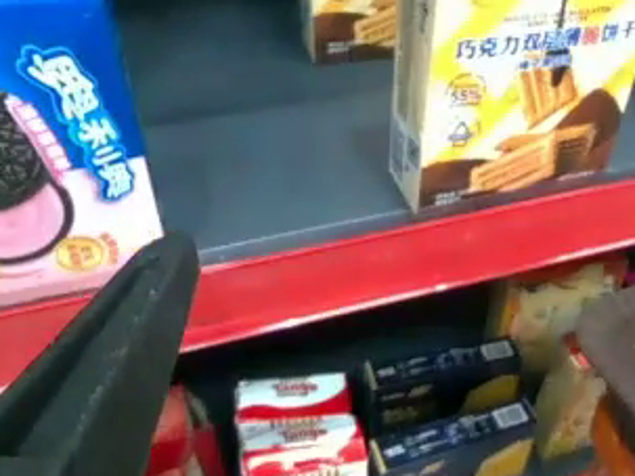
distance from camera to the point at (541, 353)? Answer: ~701 mm
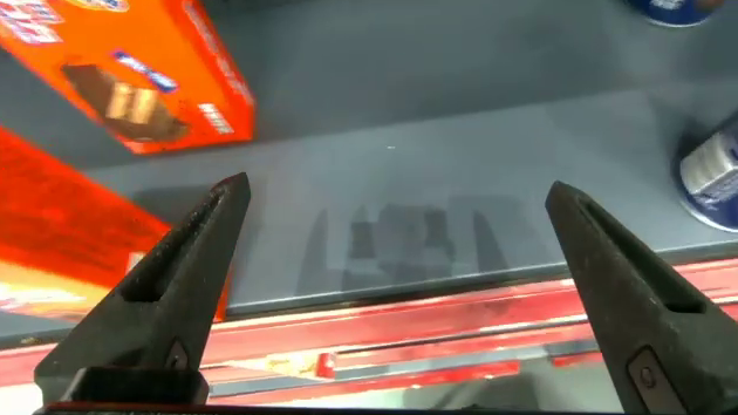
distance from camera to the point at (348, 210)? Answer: ~269 mm
